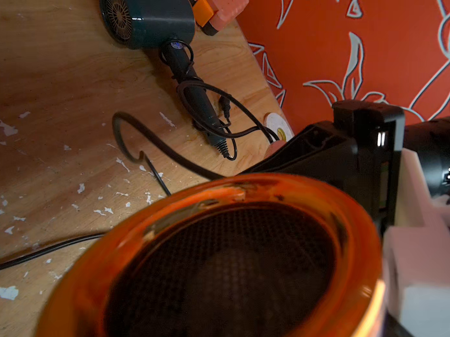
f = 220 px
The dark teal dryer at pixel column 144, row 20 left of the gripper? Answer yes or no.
yes
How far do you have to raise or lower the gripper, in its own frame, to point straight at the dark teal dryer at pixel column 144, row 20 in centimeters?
14.5 centimetres up
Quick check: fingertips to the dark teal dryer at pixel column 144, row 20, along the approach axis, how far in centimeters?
approximately 29.4 centimetres
